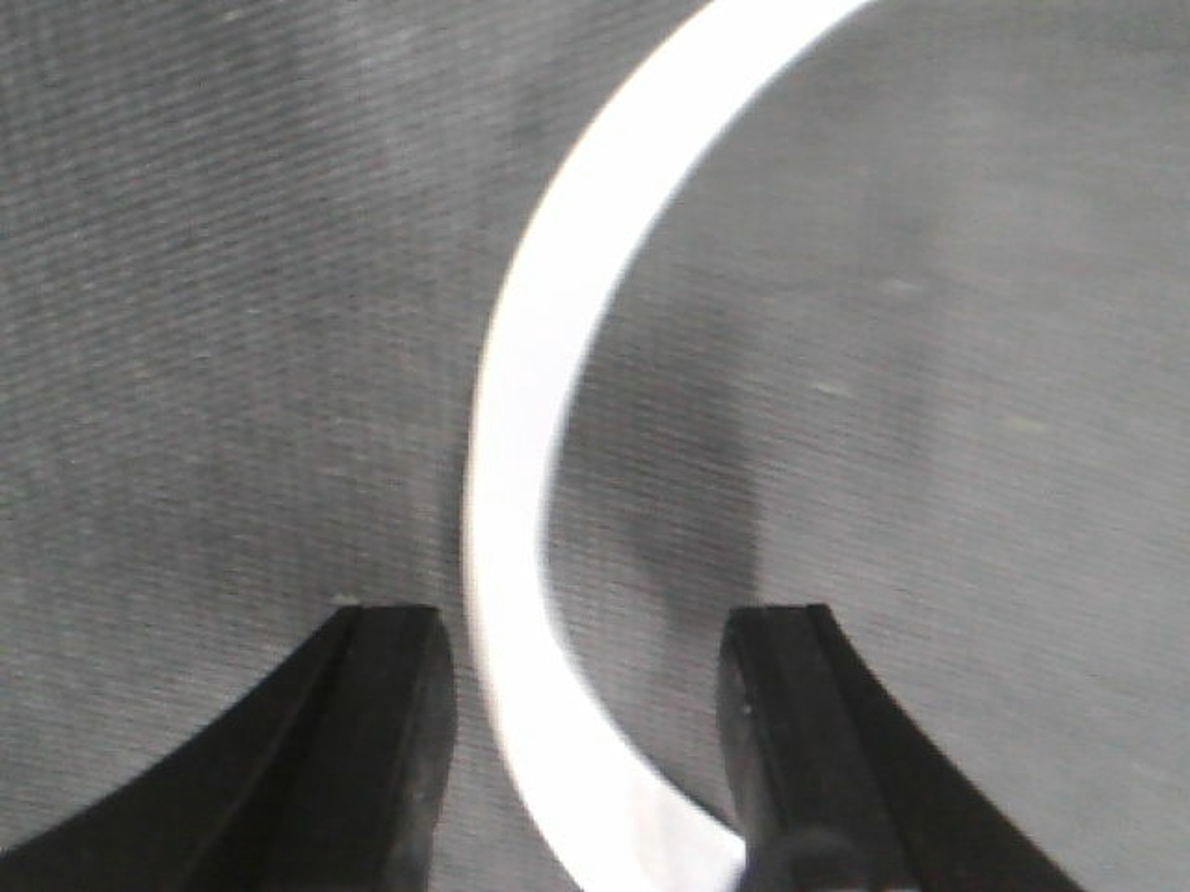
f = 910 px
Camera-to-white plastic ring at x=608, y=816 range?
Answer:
The depth at the white plastic ring at x=608, y=816 is 142 millimetres.
